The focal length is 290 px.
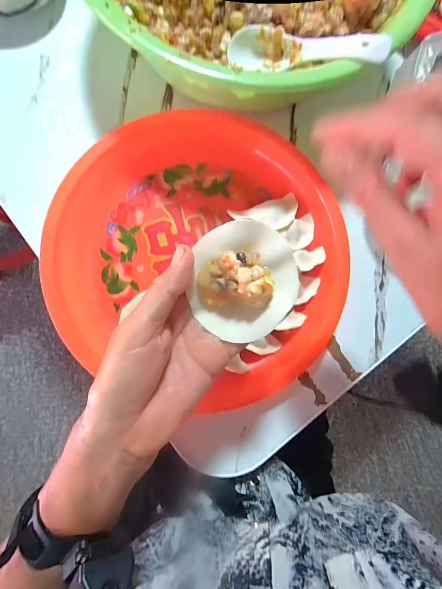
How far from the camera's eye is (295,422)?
1.017 feet

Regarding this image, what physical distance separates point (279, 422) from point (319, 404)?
47 millimetres

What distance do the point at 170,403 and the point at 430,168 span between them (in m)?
0.18

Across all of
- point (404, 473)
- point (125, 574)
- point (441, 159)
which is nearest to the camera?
point (441, 159)

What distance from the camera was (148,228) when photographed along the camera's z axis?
31.4cm

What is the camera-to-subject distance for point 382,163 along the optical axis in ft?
0.46

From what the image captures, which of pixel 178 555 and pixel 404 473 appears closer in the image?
pixel 178 555

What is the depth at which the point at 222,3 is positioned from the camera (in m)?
0.27

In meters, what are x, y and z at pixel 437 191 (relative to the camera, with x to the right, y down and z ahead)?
(0.097, -0.046, 0.132)

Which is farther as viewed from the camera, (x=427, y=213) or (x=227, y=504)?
(x=227, y=504)

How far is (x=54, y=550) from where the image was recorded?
0.654 feet

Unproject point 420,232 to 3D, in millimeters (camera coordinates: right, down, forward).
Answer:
(96, -30, 141)

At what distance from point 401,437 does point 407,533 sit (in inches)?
34.69

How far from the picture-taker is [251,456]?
31.0 centimetres

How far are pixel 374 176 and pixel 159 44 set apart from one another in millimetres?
203

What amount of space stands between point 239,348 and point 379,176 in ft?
0.41

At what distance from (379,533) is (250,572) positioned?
0.448 feet

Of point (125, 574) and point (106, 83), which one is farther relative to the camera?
point (106, 83)

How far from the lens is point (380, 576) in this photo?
187 mm

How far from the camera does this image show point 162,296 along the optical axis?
17.2 centimetres

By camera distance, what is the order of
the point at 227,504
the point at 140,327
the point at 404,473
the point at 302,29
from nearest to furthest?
the point at 140,327 < the point at 302,29 < the point at 227,504 < the point at 404,473

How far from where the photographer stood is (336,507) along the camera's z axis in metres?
0.28

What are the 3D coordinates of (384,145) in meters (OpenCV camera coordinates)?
(0.077, -0.070, 0.139)
